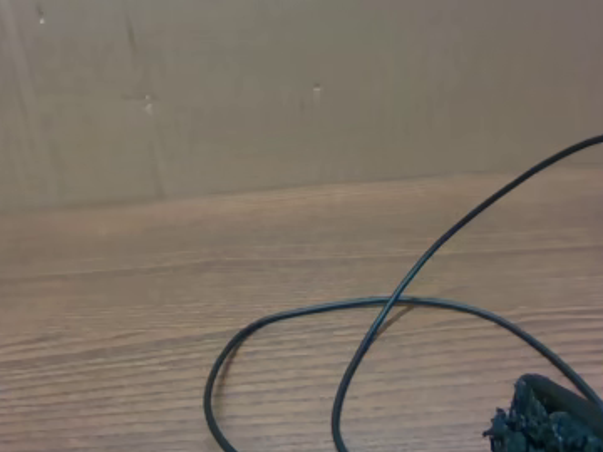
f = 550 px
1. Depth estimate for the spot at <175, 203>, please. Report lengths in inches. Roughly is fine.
24 in
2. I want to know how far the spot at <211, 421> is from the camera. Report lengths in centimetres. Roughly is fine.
32 cm
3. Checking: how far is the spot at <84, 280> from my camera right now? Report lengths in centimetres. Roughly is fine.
49 cm
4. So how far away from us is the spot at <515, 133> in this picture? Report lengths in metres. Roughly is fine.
0.61 m
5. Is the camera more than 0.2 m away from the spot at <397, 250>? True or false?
True
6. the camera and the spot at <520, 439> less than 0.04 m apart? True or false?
False
